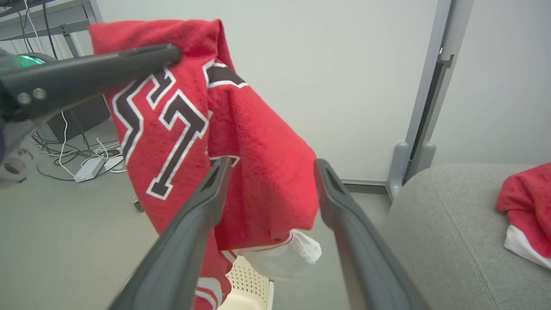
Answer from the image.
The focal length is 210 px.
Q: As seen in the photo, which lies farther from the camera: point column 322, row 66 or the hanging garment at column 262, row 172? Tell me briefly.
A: The farther one is point column 322, row 66.
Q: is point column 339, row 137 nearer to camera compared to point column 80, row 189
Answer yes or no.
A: yes
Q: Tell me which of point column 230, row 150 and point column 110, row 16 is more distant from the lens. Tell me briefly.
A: That would be point column 110, row 16.
